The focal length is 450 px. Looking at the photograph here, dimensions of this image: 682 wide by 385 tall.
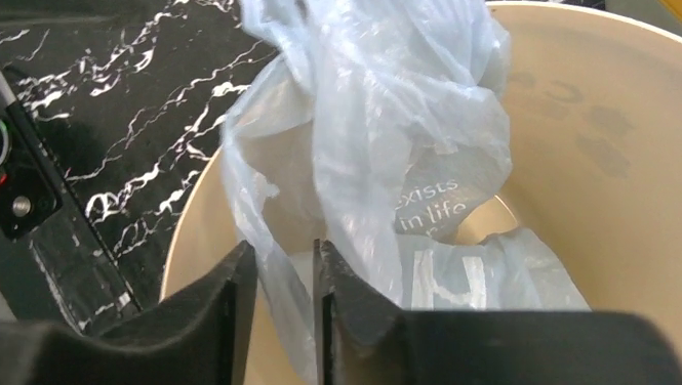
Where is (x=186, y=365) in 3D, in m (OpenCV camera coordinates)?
(-0.020, 0.022, 0.056)

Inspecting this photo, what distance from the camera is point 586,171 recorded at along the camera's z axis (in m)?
0.260

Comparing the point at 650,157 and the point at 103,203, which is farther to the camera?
the point at 103,203

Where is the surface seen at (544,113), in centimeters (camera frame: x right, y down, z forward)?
(10.4, -4.1, 23.9)

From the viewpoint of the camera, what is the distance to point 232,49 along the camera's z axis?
1.381 ft

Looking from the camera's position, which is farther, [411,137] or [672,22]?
[672,22]

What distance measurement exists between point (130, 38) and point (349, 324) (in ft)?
1.476

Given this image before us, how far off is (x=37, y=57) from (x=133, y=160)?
160 millimetres

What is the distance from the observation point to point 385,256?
14.9cm

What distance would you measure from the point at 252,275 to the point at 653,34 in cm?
15.0

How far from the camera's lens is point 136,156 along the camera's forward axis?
1.388 ft

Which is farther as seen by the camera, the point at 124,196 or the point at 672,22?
the point at 124,196

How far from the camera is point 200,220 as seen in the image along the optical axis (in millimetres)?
171

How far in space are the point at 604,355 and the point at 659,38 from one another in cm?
15.8

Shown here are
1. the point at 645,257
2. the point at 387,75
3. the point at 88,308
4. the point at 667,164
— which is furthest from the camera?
the point at 88,308

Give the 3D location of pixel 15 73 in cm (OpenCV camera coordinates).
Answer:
(-34.5, -12.7, 44.1)

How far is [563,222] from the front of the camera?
30.8 centimetres

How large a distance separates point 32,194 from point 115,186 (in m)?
0.092

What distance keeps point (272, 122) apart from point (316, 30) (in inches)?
1.33

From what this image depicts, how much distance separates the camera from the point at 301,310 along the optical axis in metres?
0.147

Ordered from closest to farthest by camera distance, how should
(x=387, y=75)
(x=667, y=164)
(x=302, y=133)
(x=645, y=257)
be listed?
(x=387, y=75) → (x=302, y=133) → (x=667, y=164) → (x=645, y=257)

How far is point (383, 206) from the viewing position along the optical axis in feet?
0.486

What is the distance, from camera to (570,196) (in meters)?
0.288
